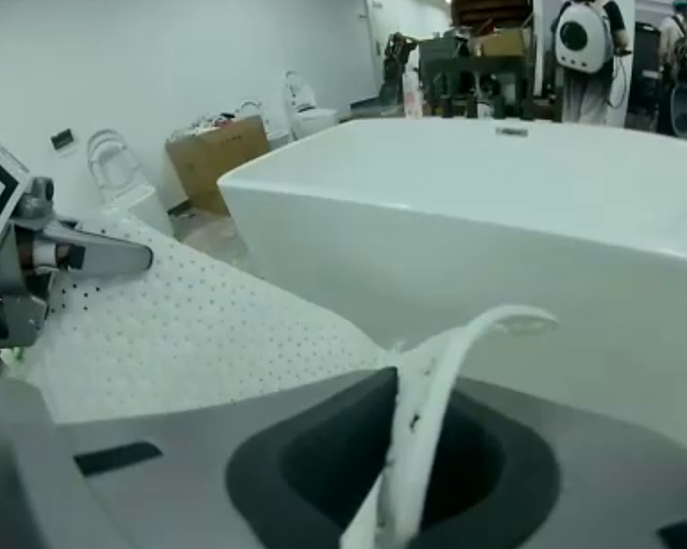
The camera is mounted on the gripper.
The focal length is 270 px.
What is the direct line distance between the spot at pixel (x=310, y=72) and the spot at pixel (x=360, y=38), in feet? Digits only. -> 4.7
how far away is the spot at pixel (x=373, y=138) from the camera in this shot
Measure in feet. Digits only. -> 3.5
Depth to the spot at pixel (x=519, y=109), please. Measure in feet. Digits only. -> 7.2
